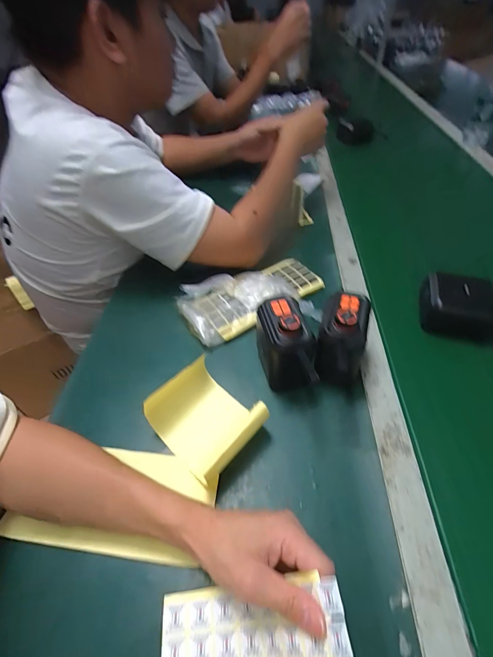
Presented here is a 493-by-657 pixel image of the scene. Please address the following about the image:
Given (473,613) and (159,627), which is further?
(473,613)

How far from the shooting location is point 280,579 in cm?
23.2

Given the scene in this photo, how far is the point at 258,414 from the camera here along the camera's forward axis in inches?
13.46

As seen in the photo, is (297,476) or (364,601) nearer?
(364,601)

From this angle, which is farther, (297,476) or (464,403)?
(464,403)

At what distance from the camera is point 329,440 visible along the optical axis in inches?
14.37

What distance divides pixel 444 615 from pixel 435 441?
0.283 metres

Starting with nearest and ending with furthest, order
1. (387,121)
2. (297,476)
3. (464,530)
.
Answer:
(297,476) < (464,530) < (387,121)

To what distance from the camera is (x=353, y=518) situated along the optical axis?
313 mm

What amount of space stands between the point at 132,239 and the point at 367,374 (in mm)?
389

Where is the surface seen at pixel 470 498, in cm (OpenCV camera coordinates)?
(33.0, 25.2, 47.3)

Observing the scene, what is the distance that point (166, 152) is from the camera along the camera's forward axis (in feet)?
2.784

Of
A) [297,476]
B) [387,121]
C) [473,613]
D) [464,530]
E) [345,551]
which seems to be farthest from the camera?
[387,121]

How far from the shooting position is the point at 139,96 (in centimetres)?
57.9

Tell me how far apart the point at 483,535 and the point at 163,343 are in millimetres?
533

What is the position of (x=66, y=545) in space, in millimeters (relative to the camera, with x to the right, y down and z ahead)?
(-172, 207, 305)

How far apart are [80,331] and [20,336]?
460 millimetres

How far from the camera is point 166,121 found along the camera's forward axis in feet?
2.860

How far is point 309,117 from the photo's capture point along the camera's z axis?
1.811 feet

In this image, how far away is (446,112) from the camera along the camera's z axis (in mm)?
1075

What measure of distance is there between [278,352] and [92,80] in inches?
23.39

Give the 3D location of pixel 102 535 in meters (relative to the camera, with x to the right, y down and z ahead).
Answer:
(-0.139, 0.199, 0.308)

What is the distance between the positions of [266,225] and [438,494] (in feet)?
1.672
